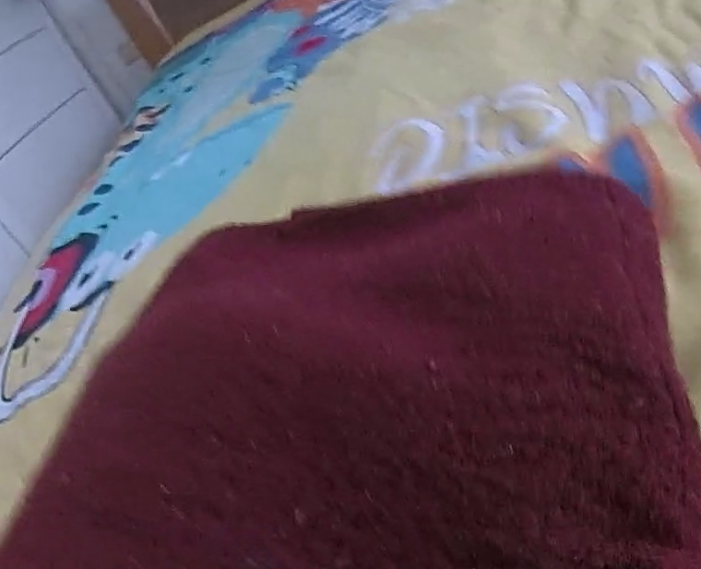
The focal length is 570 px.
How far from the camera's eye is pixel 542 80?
1.313 ft

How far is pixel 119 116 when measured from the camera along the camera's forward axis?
6.329 ft

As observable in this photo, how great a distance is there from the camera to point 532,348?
0.140 meters

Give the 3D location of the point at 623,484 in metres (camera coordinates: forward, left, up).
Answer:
(0.107, -0.058, -0.042)

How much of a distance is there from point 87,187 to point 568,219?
3.871 ft

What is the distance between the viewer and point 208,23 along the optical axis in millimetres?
1555

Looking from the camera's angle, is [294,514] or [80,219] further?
[80,219]

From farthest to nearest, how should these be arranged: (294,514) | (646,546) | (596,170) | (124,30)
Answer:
1. (124,30)
2. (596,170)
3. (294,514)
4. (646,546)

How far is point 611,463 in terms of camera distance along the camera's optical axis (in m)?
0.111

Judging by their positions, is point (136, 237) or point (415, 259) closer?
point (415, 259)

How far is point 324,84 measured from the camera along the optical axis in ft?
2.219

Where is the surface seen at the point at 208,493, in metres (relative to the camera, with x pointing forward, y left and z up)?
(0.145, 0.040, -0.054)

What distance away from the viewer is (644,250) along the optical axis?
0.162 meters

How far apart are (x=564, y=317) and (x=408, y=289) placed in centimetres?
5.0

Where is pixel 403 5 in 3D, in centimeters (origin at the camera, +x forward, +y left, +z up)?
(90.3, -6.3, 48.7)

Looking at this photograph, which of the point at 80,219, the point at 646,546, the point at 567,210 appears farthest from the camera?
the point at 80,219

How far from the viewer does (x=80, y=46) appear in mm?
1755

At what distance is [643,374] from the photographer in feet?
0.405

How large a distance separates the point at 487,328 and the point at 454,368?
16 mm

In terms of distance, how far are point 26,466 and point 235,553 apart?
1.113 ft

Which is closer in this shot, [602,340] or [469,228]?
[602,340]

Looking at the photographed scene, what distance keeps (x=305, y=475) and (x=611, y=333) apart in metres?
0.086

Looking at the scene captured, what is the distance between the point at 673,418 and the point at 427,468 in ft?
0.196
